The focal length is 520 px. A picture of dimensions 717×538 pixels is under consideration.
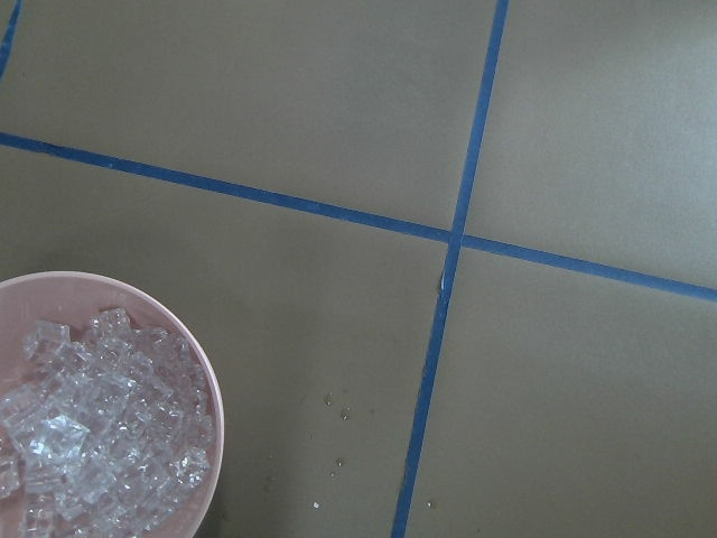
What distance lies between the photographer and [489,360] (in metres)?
0.420

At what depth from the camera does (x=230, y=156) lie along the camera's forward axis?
1.415 ft

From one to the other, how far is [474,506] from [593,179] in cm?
28.8

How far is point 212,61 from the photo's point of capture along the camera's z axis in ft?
1.447

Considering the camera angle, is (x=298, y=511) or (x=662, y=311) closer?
(x=298, y=511)

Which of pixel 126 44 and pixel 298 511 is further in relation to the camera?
pixel 126 44

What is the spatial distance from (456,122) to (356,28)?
0.120 m

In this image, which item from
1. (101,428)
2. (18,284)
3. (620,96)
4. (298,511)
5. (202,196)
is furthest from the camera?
(620,96)

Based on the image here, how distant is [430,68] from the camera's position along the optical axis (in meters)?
0.450

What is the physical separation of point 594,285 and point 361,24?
0.301 meters

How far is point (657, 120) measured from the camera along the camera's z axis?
1.493 ft

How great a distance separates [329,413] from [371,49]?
309 mm

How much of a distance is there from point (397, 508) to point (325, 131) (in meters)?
0.310

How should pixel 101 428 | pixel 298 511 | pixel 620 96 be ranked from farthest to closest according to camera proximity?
pixel 620 96, pixel 298 511, pixel 101 428

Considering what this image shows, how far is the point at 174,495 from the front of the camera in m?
0.348

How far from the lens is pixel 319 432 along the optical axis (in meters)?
0.406

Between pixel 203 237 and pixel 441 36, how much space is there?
10.63 inches

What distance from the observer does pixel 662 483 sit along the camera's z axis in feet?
1.361

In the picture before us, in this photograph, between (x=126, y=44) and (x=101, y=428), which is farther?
(x=126, y=44)

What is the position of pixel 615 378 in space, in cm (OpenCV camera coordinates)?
(21.1, 9.1, 42.4)

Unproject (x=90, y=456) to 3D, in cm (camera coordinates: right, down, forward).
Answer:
(-18.4, 13.0, 35.3)

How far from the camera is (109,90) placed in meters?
0.433

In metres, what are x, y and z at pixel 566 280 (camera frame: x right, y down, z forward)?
(0.173, 0.011, 0.432)
